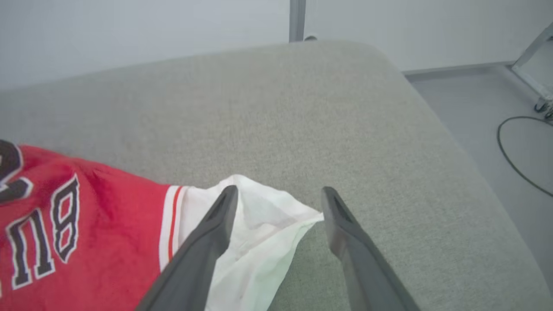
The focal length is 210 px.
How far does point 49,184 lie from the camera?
179 millimetres

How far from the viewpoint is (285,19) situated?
0.504m

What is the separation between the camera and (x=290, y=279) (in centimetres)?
18.0

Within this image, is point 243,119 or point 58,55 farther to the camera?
point 58,55

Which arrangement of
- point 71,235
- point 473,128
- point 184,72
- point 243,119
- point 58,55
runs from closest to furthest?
point 71,235
point 243,119
point 184,72
point 58,55
point 473,128

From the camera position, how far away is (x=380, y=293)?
61 millimetres

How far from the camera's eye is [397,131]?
0.263m

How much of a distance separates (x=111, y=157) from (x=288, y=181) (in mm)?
198

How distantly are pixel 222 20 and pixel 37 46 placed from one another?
1.277 feet

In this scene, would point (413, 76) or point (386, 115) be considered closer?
point (386, 115)

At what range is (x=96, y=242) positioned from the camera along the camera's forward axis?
0.173 meters

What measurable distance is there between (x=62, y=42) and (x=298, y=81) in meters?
0.509

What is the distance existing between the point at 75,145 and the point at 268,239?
0.252m

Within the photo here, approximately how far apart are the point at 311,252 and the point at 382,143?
0.151 m

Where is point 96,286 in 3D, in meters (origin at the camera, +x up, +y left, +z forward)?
(-0.103, 0.140, 0.162)

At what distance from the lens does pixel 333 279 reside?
18.0cm

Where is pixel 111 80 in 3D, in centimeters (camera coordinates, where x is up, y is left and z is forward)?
(11.5, 25.6, 32.8)

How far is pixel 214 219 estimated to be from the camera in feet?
0.286

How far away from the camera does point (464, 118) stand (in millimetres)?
697

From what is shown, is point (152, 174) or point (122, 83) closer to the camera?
point (152, 174)

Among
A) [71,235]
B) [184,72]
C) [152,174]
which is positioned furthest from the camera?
[184,72]

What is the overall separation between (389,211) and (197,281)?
0.636 feet

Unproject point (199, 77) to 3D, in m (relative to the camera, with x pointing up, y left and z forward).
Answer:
(0.114, 0.114, 0.321)
